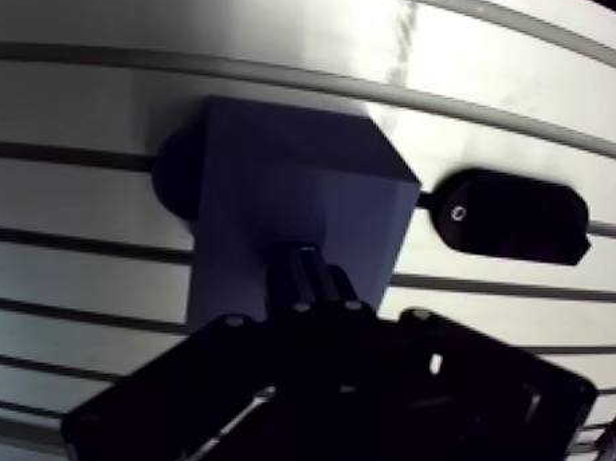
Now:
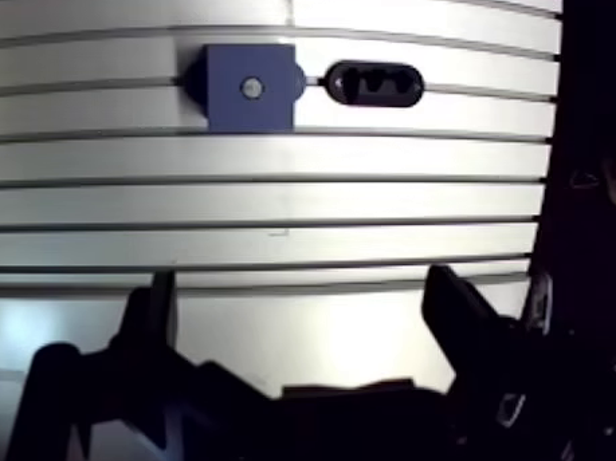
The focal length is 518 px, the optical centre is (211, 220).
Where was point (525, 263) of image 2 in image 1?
[599, 432]
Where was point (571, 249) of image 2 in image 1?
hidden
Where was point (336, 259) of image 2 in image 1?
hidden
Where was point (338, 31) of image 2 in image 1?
[478, 107]
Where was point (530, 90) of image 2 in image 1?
out of view
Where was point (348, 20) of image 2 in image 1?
[503, 94]
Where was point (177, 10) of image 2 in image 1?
[164, 17]
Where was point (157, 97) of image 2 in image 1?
[107, 186]
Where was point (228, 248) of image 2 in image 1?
hidden
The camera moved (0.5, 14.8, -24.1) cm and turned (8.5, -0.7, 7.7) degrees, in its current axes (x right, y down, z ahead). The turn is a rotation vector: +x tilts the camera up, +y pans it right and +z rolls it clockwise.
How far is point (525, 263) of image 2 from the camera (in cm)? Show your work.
In image 1: (599, 432)
Lens distortion: too large to triangulate
Depth ≈ 56.9 cm
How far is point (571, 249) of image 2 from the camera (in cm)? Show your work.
In image 1: hidden, so can't triangulate
Depth ≈ 163.8 cm
